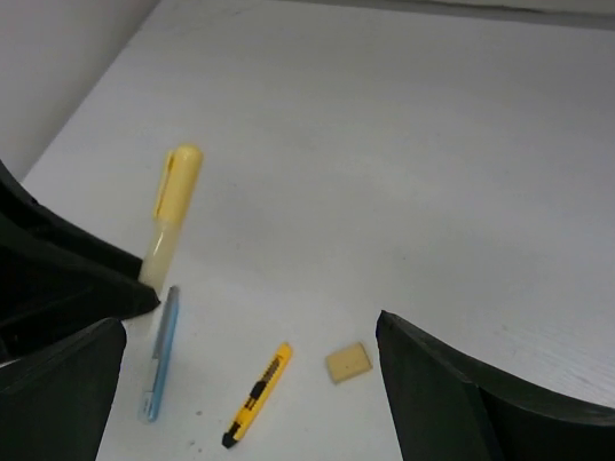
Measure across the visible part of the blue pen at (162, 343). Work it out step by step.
Actual size ≈ 13.8 cm
Endpoints: (146, 420), (175, 287)
Size in pixels = √((175 - 146)² + (420 - 287)²) = 136 px
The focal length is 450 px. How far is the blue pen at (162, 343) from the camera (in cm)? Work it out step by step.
Depth = focal length × actual size / size in pixels = 450 × 13.8 / 136 = 45.7 cm
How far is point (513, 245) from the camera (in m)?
0.36
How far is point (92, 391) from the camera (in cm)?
12.2
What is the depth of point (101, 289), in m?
0.24
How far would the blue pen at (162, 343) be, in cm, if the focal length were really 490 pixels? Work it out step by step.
Depth = focal length × actual size / size in pixels = 490 × 13.8 / 136 = 49.7 cm
